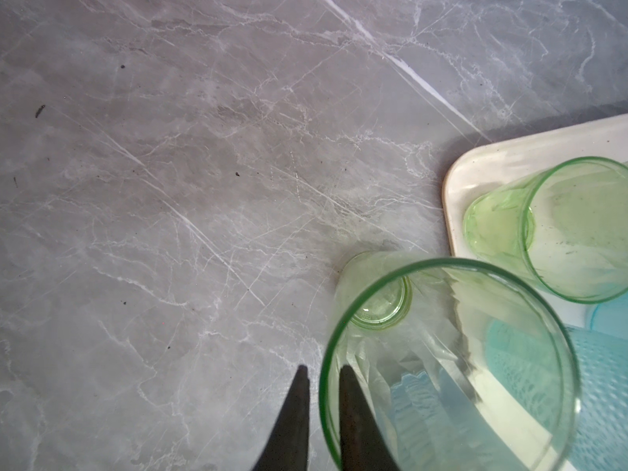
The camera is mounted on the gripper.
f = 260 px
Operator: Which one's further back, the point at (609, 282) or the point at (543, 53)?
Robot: point at (543, 53)
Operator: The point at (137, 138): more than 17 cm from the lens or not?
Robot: Yes.
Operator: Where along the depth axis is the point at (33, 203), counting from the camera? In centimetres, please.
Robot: 23.4
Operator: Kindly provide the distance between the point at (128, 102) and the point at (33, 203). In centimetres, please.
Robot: 11.4
